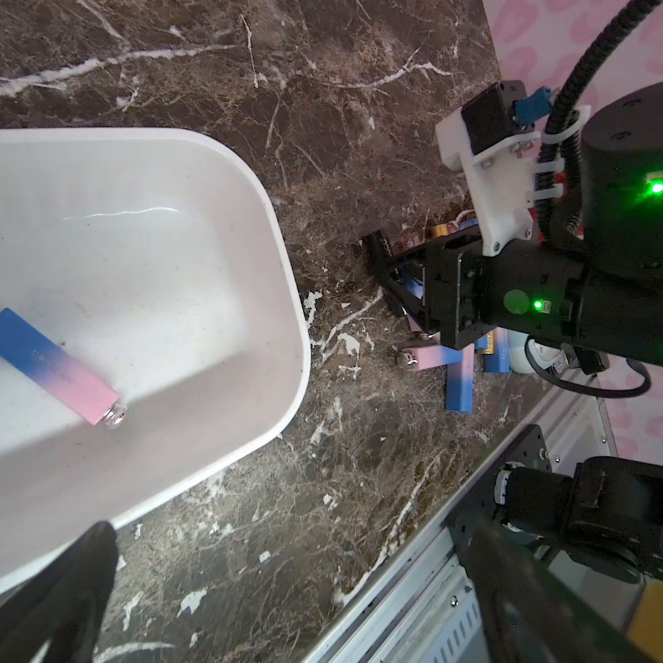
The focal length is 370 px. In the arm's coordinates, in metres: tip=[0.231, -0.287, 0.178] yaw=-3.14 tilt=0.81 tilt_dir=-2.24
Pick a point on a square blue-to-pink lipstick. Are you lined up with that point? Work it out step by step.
Square blue-to-pink lipstick: at (47, 358)
Where the gripper would land if it went straight down: (173, 464)
Gap right in the picture ≈ -0.057 m
Gap up in the picture ≈ 0.049 m
Picture right, in the arm's axes = (cos(yaw), sin(yaw)) = (cos(-3.14), sin(-3.14)) = (-1.000, -0.002)
Picture up, in the arm's axes = (-sin(yaw), cos(yaw)) = (0.002, -1.000)
Move = gap right × picture right + gap up × picture up = -0.057 × (-1.000, -0.002) + 0.049 × (0.002, -1.000) = (0.057, -0.049) m
Target = tip + move = (0.231, -0.287) + (0.057, -0.049) = (0.288, -0.336) m
Length of the move = √(0.057² + (-0.049)²) = 0.075 m
Lined up (within 0.02 m)? 0.075 ≥ 0.02, so no
